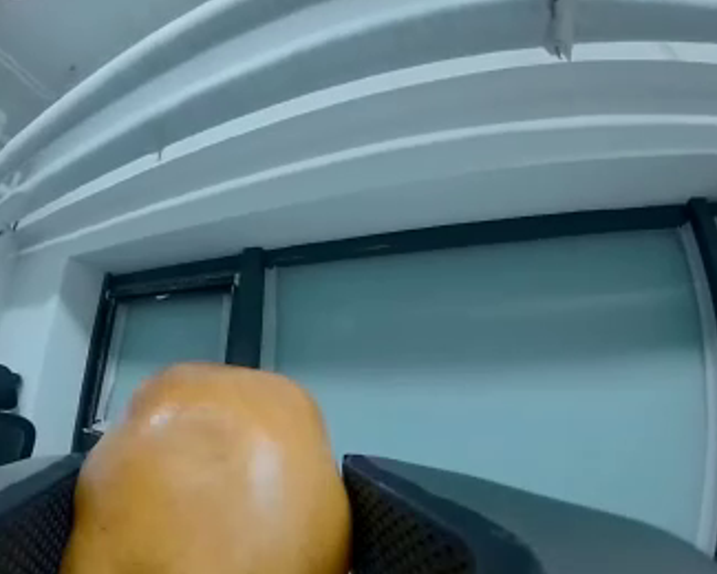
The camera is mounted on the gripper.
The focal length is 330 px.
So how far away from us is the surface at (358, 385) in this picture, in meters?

It's 1.208 meters away.

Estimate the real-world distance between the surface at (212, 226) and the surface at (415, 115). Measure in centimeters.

approx 80.8 centimeters

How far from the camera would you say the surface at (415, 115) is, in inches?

I'd say 42.1 inches.

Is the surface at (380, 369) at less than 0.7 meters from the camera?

no

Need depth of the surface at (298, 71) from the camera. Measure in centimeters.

Estimated at 84.6 centimeters.

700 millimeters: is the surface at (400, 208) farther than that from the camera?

yes

